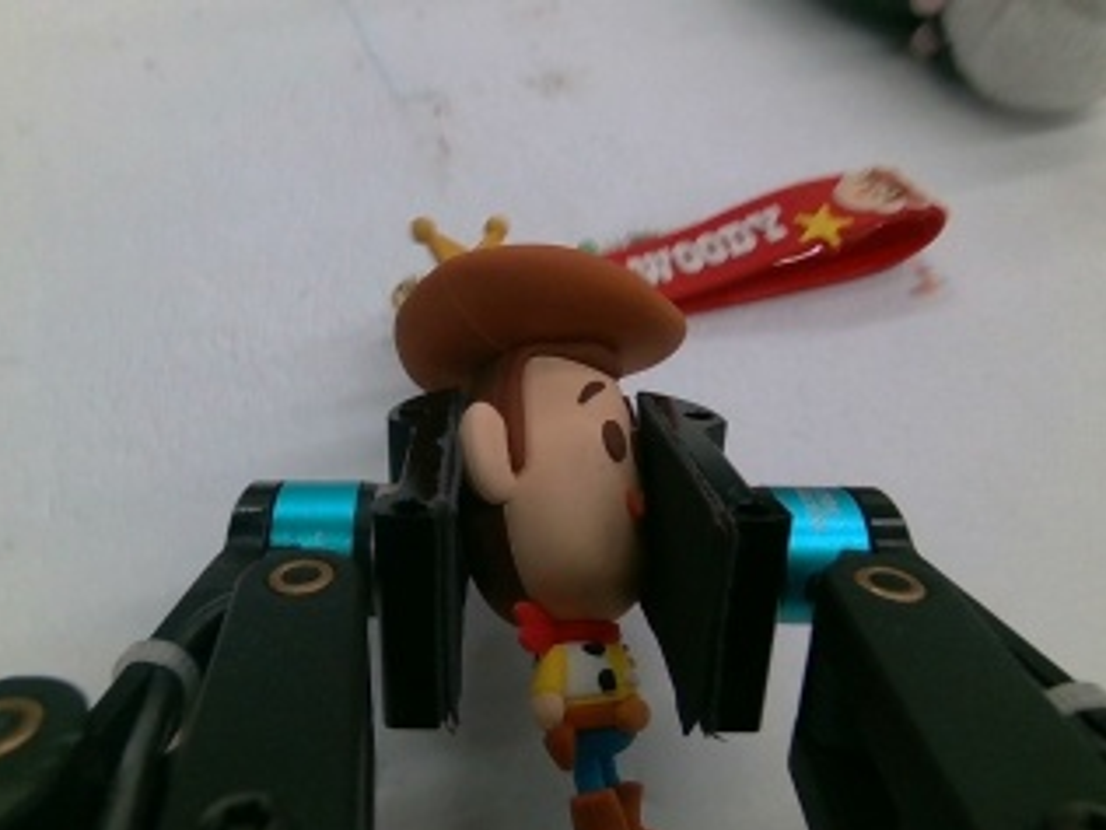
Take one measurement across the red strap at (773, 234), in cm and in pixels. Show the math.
Real size ≈ 2.0 cm
Opposite edges: (764, 196), (788, 291)
Apparent size = sqrt((788 - 764)^2 + (291 - 196)^2) = 98 px
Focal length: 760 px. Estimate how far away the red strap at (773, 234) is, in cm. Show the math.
Depth = focal length * real size / apparent size = 760 * 2.0 / 98 = 15.5 cm
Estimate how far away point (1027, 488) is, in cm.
13.3
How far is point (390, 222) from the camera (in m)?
0.173
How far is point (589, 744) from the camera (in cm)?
8.0
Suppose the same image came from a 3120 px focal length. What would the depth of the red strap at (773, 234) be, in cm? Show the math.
Depth = focal length * real size / apparent size = 3120 * 2.0 / 98 = 63.7 cm
